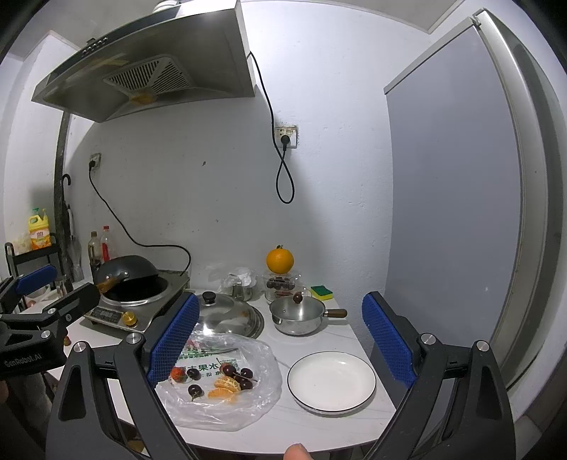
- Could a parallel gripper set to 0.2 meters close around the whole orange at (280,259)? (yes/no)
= yes
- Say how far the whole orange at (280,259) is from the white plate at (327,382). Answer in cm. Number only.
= 42.8
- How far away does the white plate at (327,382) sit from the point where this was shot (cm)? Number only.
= 37.5
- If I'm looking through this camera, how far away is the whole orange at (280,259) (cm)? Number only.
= 72.3
